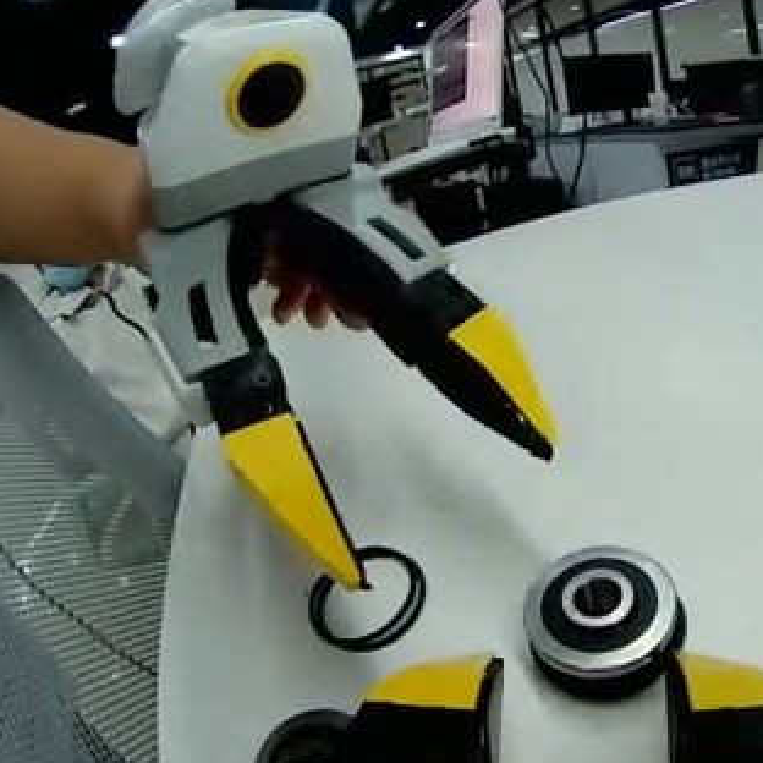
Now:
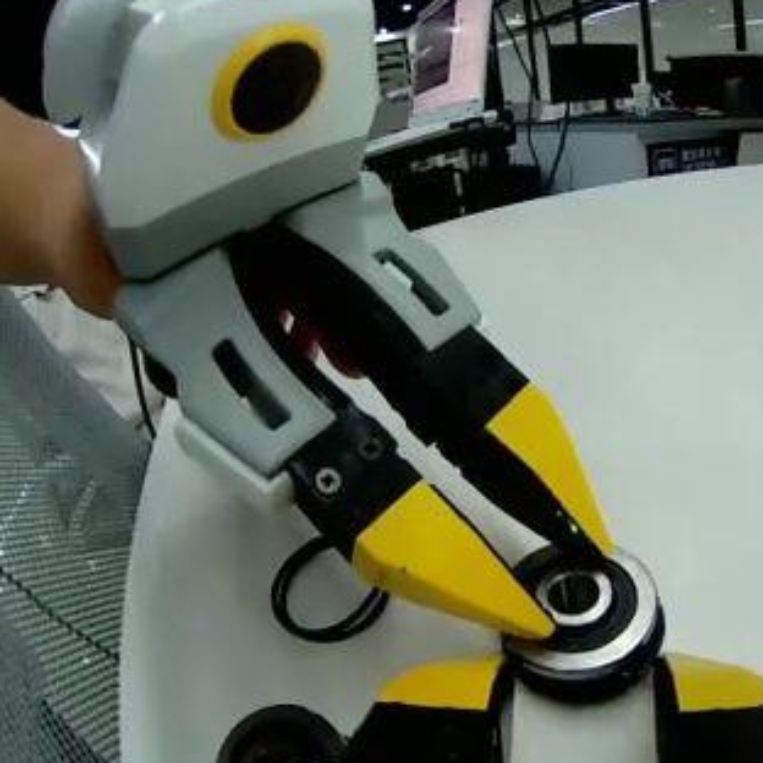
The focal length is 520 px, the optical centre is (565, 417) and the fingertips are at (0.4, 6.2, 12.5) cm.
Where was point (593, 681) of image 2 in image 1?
[612, 680]
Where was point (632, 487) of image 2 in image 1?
[654, 494]
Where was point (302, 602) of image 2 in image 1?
[337, 613]
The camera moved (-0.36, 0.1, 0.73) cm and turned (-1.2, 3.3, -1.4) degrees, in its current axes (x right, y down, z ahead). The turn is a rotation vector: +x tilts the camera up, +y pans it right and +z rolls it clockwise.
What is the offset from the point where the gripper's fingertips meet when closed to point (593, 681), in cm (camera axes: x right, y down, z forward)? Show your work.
Match in image 1: (612, 680)
Lens distortion: too large to triangulate
Depth ≈ 11.3 cm
Right of the camera ≈ 0.7 cm
Down from the camera ≈ 6.3 cm
From the fingertips = (right, down, depth) - fingertips = (0.7, 6.3, 11.3) - (0.4, 6.2, 12.5) = (0.3, 0.1, -1.2) cm
Would the fingertips close on that exact spot? yes
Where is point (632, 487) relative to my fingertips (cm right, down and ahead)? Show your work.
Match in image 1: (654, 494)
Lens distortion: too large to triangulate
Depth ≈ 18.3 cm
Right of the camera = (x - centre x) × depth / focal length = (632 - 565) × 18.3 / 520 = 2.4 cm
Down from the camera = (y - centre y) × depth / focal length = (487 - 417) × 18.3 / 520 = 2.5 cm
From the fingertips = (right, down, depth) - fingertips = (2.4, 2.5, 18.3) - (0.4, 6.2, 12.5) = (2.0, -3.7, 5.8) cm
Would the fingertips close on that exact spot? no
